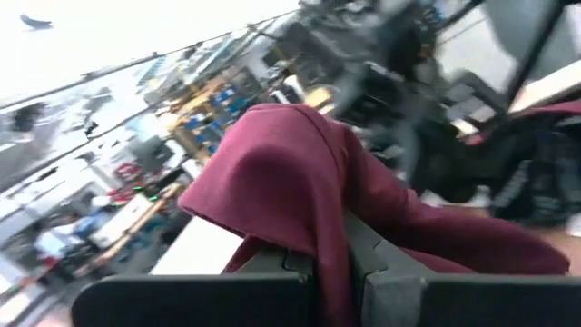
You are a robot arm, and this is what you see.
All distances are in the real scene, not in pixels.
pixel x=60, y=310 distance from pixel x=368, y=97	449 centimetres
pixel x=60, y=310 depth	337 centimetres
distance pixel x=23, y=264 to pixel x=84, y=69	246 centimetres
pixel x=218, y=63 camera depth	470 centimetres
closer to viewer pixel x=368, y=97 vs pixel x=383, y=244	Pixel x=383, y=244
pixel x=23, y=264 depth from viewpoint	335 centimetres
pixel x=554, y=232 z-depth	35 centimetres
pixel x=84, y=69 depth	379 centimetres
